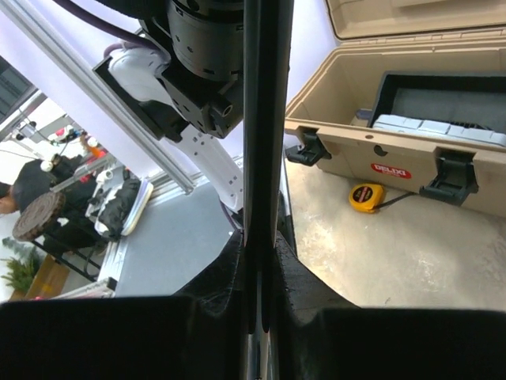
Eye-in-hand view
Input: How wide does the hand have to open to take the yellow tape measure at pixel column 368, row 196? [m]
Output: 0.066 m.
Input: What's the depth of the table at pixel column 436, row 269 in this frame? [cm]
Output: 53.3 cm.
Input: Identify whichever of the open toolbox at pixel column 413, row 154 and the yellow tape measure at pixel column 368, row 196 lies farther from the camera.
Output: The yellow tape measure.
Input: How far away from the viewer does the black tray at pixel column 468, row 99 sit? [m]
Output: 0.604 m.
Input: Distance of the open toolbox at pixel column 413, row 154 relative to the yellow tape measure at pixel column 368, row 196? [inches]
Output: 7.3 in.
